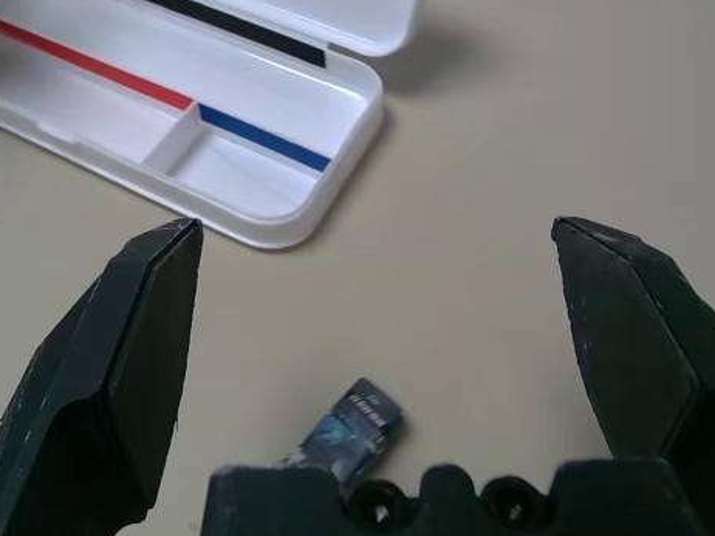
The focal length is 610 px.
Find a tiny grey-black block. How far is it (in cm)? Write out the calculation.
Position in the image: (352, 426)
Edge pixels: (320, 418), (372, 466)
Size in pixels = √((372 - 320)² + (466 - 418)²) = 71 px
Real size ≈ 1.9 cm
Distance = focal length × real size / size in pixels = 610 × 1.9 / 71 = 16.3 cm
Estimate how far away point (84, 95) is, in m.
0.26
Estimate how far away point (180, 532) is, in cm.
16.2
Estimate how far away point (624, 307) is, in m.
0.09
